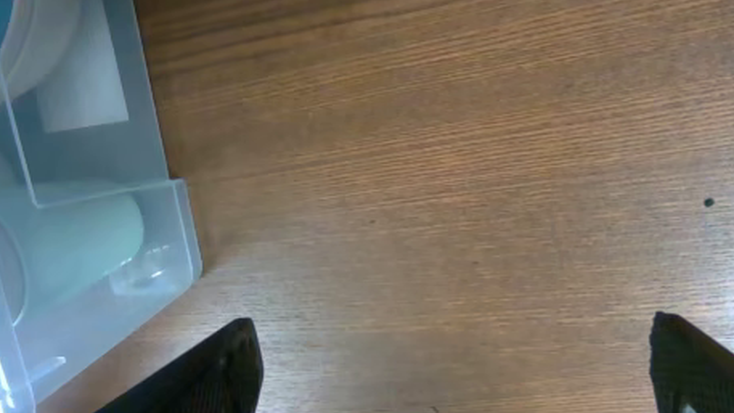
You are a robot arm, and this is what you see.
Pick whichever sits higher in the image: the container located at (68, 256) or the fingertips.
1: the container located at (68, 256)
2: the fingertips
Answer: 1
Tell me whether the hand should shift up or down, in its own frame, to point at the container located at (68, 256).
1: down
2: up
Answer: 1
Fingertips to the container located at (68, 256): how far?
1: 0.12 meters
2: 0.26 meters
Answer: 2
